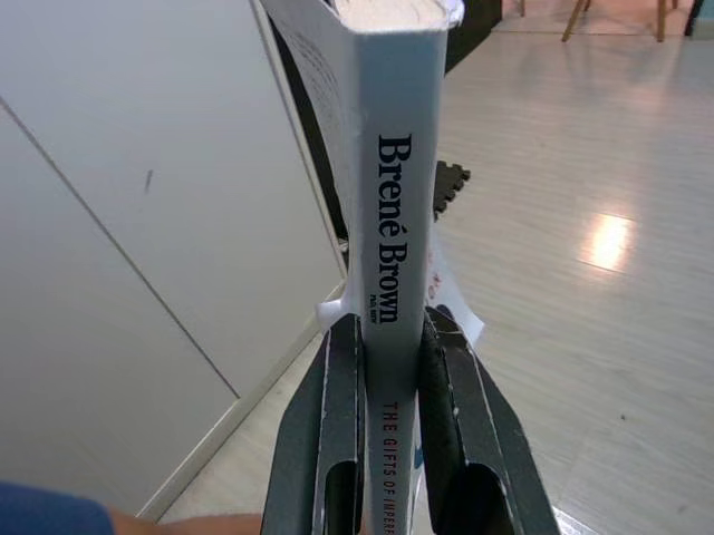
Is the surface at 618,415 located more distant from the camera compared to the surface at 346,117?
Yes.
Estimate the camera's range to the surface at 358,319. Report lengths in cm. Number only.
9.5
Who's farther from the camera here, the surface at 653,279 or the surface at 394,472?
surface at 653,279
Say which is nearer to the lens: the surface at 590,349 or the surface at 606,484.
surface at 606,484
